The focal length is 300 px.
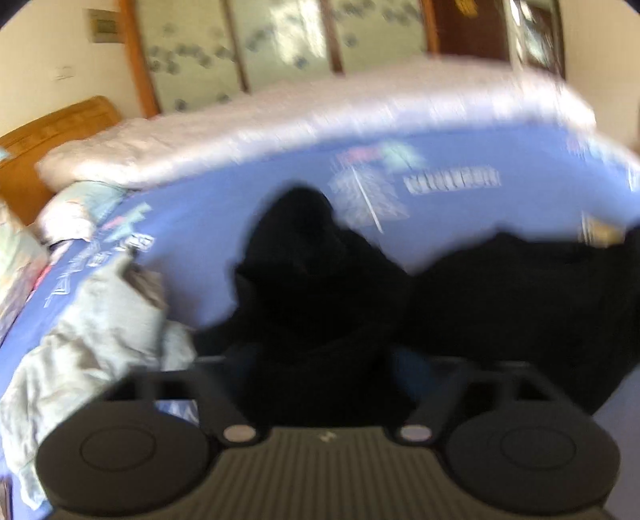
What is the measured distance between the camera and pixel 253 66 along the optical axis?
1.642 meters

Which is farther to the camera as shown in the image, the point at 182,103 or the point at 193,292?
the point at 182,103

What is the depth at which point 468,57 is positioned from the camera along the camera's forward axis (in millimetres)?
1784

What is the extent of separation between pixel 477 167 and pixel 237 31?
1.958 meters

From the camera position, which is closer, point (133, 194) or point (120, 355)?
point (120, 355)

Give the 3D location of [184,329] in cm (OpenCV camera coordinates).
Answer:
(-13.1, 5.1, 25.0)

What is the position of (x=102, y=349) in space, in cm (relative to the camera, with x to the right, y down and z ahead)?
(-21.4, 7.1, 21.8)

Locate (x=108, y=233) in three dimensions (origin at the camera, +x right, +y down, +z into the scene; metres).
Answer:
(-0.525, -0.099, 0.570)

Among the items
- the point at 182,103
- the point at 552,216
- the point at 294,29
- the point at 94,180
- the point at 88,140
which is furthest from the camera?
the point at 182,103

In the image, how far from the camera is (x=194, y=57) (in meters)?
1.507

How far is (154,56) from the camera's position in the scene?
4.673 feet

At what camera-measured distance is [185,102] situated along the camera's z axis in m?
1.711

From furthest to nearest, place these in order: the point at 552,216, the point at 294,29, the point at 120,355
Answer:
the point at 294,29 → the point at 552,216 → the point at 120,355

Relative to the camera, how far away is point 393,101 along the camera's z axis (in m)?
0.641

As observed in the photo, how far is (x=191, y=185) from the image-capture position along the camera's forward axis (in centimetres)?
65.8

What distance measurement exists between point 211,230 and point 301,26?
6.209 ft

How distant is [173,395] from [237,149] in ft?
2.322

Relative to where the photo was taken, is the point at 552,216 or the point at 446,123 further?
the point at 446,123

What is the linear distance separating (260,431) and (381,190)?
0.431 meters

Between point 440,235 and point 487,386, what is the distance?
281 mm

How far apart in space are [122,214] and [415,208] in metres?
0.707

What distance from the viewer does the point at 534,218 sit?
0.328 m

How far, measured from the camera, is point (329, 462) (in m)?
0.051
